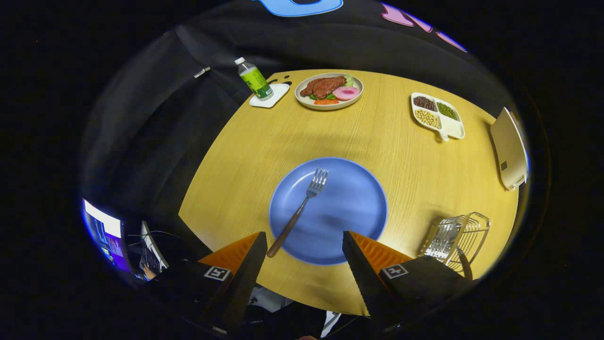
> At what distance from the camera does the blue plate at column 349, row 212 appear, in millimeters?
249 mm.
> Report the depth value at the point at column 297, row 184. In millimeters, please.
293 mm.
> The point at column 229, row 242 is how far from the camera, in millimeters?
294 mm.
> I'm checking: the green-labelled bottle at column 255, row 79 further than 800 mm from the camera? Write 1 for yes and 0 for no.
0
